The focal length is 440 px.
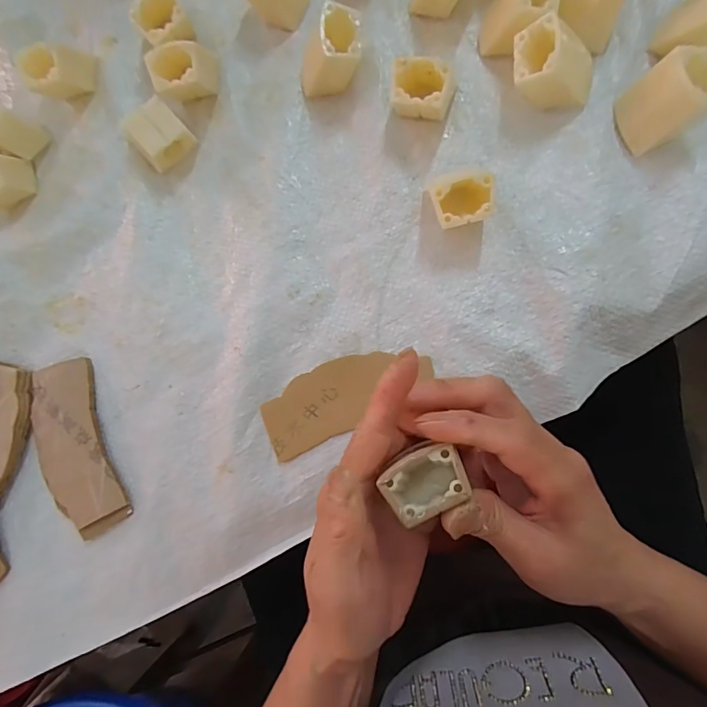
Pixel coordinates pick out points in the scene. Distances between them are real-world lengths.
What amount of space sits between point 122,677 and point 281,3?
1.374 metres

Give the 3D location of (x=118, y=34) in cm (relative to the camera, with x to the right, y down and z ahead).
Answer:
(-17.6, -23.7, 35.2)

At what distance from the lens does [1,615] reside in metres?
0.292

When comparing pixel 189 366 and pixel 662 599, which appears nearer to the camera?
pixel 662 599

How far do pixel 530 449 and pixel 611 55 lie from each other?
261mm

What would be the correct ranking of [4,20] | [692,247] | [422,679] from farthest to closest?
[4,20], [692,247], [422,679]

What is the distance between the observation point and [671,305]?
0.867ft

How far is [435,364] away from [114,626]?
0.272 m

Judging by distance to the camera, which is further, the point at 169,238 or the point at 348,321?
the point at 169,238

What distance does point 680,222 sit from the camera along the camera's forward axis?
0.855ft

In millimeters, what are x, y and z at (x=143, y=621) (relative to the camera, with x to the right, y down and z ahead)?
(-138, 178, 276)

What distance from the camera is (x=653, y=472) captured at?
431 millimetres

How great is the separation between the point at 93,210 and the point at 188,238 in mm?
73

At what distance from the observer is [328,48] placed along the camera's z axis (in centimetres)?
28.4

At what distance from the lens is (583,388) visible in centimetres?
26.7

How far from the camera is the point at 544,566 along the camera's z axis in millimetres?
180

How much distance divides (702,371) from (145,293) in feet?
3.385

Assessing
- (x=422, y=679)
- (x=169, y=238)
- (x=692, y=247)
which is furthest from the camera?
(x=169, y=238)

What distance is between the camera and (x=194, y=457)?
289 mm

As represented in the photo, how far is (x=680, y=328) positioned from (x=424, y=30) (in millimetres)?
259

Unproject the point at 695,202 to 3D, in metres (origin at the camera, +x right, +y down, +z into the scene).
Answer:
(0.199, -0.086, 0.259)

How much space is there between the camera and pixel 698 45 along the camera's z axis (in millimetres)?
250
